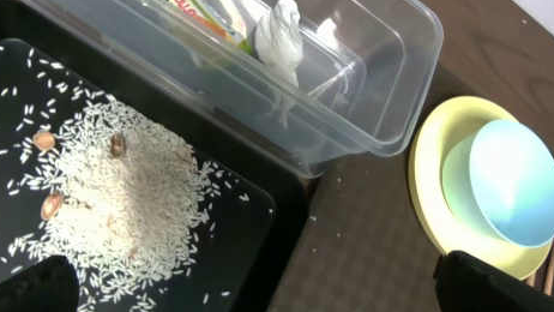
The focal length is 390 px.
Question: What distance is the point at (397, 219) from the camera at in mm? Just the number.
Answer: 371

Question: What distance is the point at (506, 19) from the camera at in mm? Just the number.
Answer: 517

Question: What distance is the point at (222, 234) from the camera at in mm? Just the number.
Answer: 303

